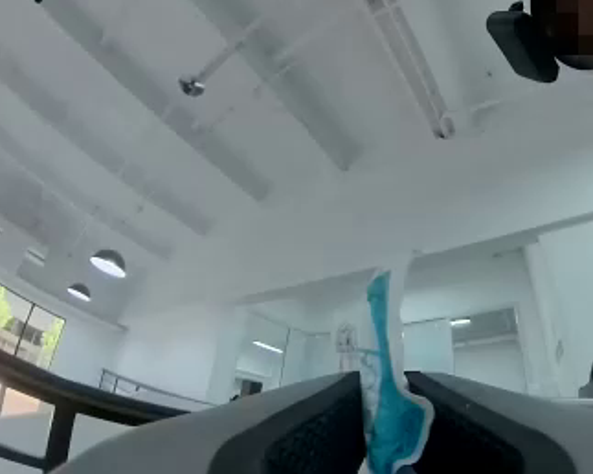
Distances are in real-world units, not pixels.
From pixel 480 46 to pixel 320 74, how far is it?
180.7 cm

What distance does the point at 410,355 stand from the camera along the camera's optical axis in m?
4.10

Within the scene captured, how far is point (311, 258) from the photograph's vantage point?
10.981ft

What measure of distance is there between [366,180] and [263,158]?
5.876 ft

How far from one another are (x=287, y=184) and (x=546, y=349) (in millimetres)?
4759

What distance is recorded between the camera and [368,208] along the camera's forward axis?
3100 millimetres

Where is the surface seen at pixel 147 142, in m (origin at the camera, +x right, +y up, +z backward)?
(-2.508, 1.523, -4.536)

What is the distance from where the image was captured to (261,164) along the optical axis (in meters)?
4.51

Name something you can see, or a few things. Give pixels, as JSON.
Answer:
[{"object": "crumpled white-and-teal wrapper", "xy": [393, 416]}]

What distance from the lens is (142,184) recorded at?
5426 millimetres

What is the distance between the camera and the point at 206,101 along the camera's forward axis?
3.77m

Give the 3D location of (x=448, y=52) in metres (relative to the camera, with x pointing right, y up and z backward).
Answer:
(1.438, 1.956, -2.262)

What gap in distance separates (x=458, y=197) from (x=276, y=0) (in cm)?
274.1

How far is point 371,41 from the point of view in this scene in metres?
2.53

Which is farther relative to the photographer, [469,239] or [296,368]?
[296,368]

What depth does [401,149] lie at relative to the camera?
10.729ft

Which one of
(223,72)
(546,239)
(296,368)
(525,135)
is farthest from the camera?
(296,368)

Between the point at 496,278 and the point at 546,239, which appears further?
the point at 496,278
